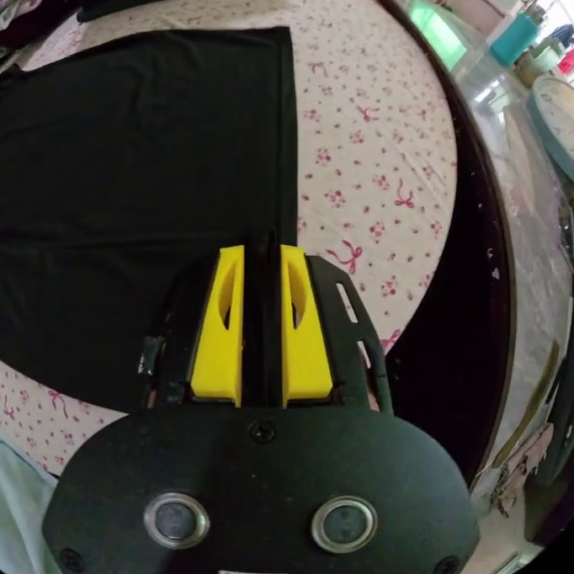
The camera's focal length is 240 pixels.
Q1. Estimate the distance between the camera and the spot at (93, 110). (in inches) Tell me briefly.
A1. The camera is 6.0 inches from the spot at (93, 110).

Q2. camera to the spot at (108, 72) distance pls
(in inches) Tell me briefly.
A2. Maybe 6.1 inches.

Q3. I need the depth offset of the spot at (333, 180) relative to the spot at (144, 285), please. (in inches) Tell me briefly.
A3. Close to 1.2 inches.

